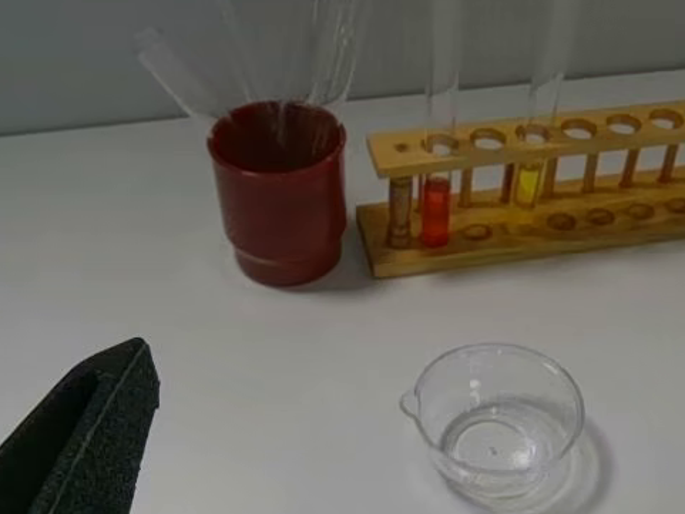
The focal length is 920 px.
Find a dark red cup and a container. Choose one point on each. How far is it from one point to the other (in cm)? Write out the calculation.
Dark red cup: at (278, 191), depth ≈ 52.1 cm
Container: at (500, 423), depth ≈ 51.1 cm
Difference in the image plane ≈ 18.1 cm
Depth difference = 52.1 - 51.1 = 1.0 cm
Total distance = √(difference in the image plane² + depth difference²) = √(18.1² + 1.0²) = 18.1 cm
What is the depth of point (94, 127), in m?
0.69
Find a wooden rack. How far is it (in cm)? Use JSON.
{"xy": [675, 167], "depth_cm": 64.9}
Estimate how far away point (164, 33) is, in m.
0.67
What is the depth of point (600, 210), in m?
0.62
